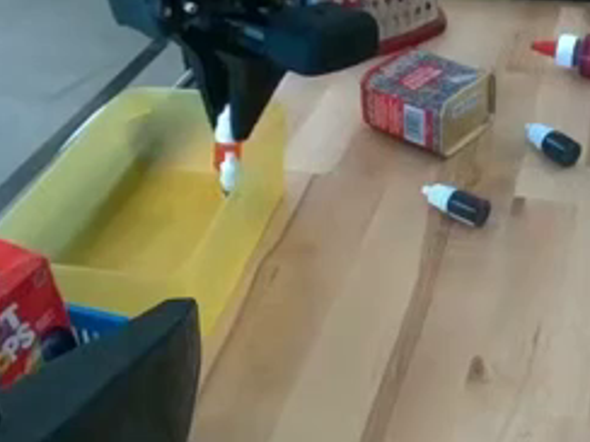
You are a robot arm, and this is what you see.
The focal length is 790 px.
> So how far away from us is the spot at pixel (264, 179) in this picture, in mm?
475 millimeters
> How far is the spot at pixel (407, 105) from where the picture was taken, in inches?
19.1 inches
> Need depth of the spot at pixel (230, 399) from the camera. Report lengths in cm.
38.8 centimeters
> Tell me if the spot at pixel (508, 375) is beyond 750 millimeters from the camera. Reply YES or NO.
NO
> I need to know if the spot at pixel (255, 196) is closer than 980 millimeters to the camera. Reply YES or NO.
YES
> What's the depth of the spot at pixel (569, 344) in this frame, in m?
0.374 meters
